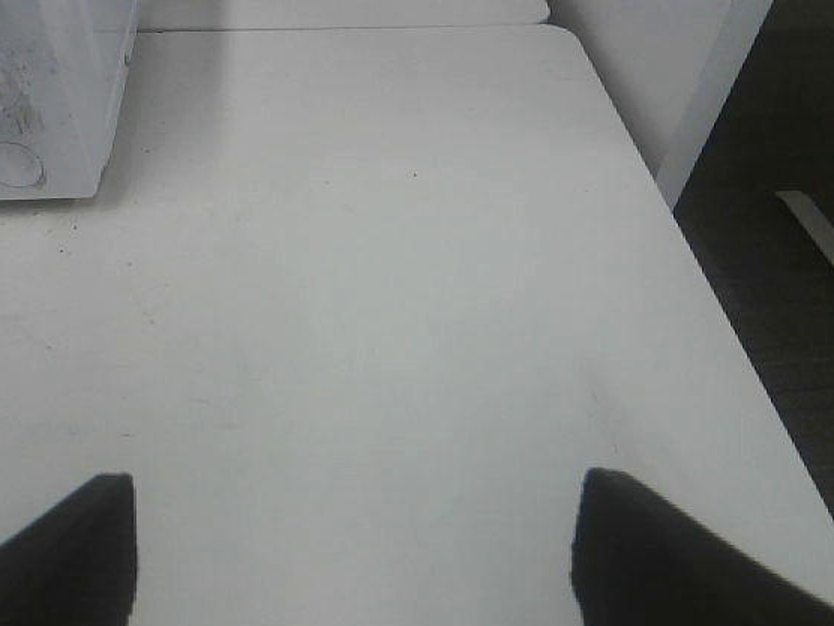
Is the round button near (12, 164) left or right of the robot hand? left
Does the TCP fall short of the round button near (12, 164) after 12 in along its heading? yes
